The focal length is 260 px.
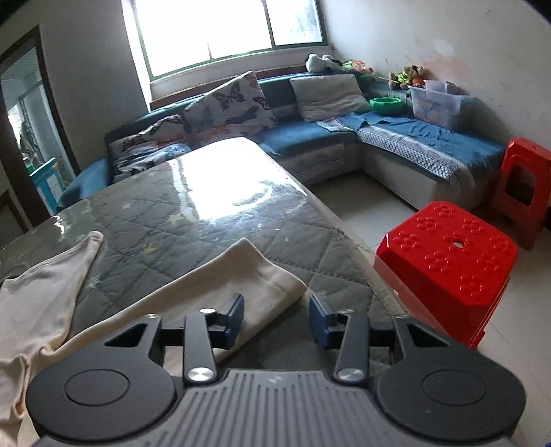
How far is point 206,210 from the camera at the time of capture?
0.304 m

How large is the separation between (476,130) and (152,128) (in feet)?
7.534

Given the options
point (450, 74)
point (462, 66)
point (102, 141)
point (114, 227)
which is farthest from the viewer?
point (102, 141)

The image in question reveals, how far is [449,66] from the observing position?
3.894 feet

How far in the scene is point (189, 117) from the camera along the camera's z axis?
166.7 cm

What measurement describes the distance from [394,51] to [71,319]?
99.46 inches

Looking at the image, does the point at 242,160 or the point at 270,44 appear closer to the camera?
the point at 242,160

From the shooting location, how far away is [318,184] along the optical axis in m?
1.665

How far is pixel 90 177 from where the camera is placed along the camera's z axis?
1.250m

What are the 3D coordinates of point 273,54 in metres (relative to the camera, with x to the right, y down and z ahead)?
(-0.018, -1.975, 2.226)

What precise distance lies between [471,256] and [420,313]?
39.4 centimetres

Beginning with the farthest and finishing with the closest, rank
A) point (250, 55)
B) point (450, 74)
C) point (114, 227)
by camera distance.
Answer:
point (250, 55) → point (450, 74) → point (114, 227)

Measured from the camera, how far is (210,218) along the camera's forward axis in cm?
28.6

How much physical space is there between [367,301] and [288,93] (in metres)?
2.076

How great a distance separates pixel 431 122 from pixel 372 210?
0.807 metres

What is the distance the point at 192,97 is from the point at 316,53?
1570mm

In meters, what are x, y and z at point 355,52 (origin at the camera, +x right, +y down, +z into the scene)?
(0.829, -1.933, 2.029)

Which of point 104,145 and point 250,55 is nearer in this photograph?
point 104,145

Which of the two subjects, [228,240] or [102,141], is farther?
[102,141]

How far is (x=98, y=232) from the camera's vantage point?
0.297 metres

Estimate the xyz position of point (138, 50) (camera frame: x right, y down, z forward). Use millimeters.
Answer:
(-1323, -1818, 1695)

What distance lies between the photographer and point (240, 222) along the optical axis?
26.6 centimetres

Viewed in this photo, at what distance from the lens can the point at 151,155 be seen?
1529 millimetres
